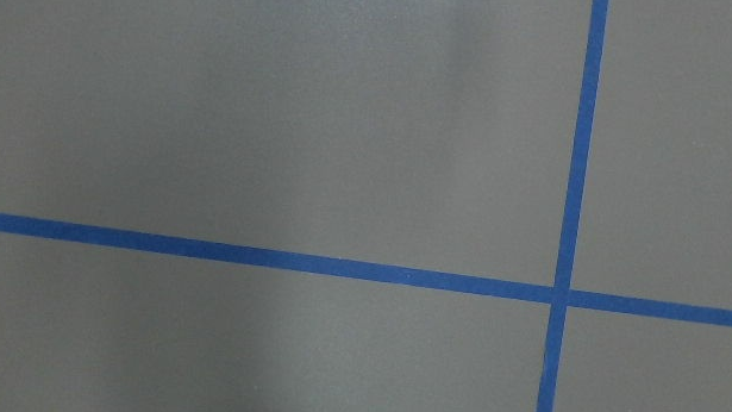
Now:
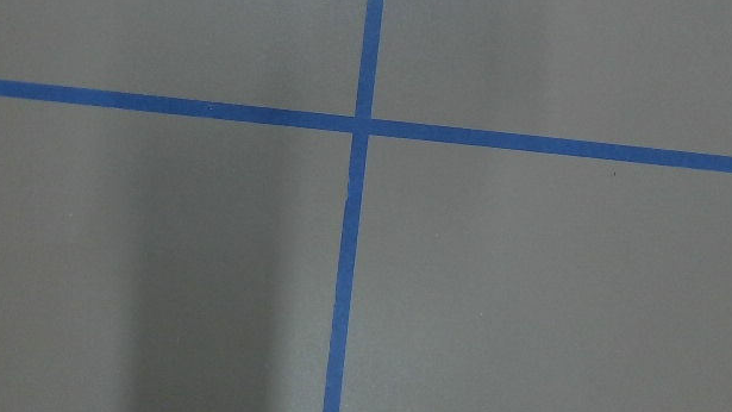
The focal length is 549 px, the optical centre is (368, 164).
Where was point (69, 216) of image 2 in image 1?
[255, 387]
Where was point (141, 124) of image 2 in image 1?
[335, 290]
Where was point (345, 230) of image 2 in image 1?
[540, 404]
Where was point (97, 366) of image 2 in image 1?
out of view
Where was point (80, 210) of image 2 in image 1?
[267, 381]
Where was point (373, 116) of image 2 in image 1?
[572, 287]
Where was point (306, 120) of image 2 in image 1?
[505, 290]
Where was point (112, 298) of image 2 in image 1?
out of view
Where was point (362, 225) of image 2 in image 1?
[556, 399]
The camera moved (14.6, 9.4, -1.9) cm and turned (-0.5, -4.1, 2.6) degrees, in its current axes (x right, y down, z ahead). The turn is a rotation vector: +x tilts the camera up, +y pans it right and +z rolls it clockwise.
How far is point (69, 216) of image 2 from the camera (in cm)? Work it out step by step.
In image 1: (255, 387)
Lens distortion: small
With the camera's turn undone = (255, 387) rotated by (0.5, 4.1, -2.6) degrees = (306, 383)
Disparity in x = 306 - 69 = 237 px
Pixels from centre = 306 - 368 = -62 px
Depth = (focal length * move right - pixels from centre * move ahead) / disparity = (549 * 14.6 - (-62) * (-1.9)) / 237 = (8015.4 - 117.8) / 237 = 7897.6 / 237 = 33.3 cm
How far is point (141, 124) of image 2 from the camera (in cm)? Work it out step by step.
In image 1: (335, 290)
Lens distortion: small
With the camera's turn undone = (335, 290) rotated by (0.5, 4.1, -2.6) degrees = (380, 285)
Disparity in x = 380 - 141 = 239 px
Pixels from centre = 380 - 368 = 12 px
Depth = (focal length * move right - pixels from centre * move ahead) / disparity = (549 * 14.6 - 12 * (-1.9)) / 239 = (8015.4 - (-22.8)) / 239 = 8038.2 / 239 = 33.6 cm
